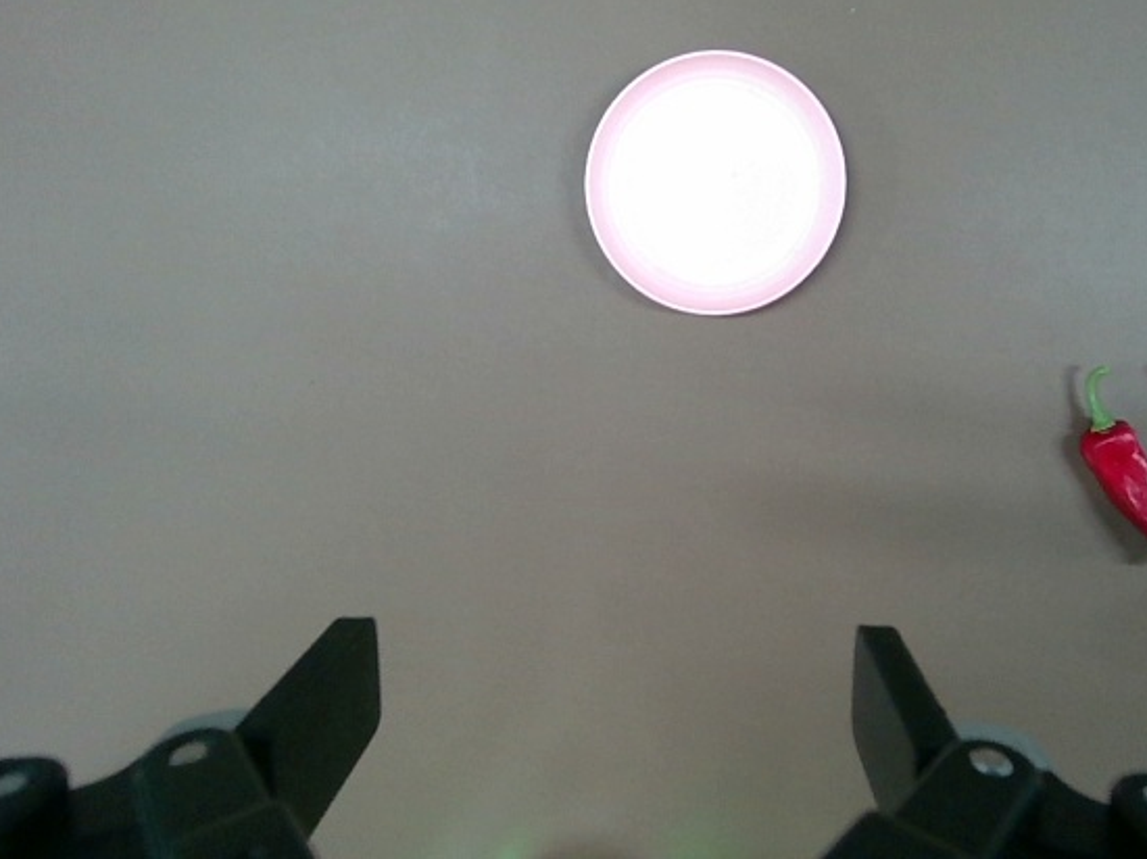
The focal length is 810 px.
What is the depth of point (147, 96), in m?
0.650
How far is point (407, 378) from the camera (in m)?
0.669
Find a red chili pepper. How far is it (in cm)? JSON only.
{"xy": [1112, 451], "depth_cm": 62.3}
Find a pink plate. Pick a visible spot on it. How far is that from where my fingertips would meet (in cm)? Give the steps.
Where the fingertips would meet: at (616, 673), depth ≈ 16.4 cm
Pink plate: at (714, 161), depth ≈ 63.0 cm
Forward = object depth - fingertip depth = 63.0 - 16.4 = 46.6 cm
Right of the fingertips ≈ 4.7 cm
Down from the fingertips ≈ -22.3 cm
Straight-line distance = √(forward² + right² + down²) = √(46.6² + 4.7² + (-22.3)²) = 51.9 cm
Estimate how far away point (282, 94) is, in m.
0.646
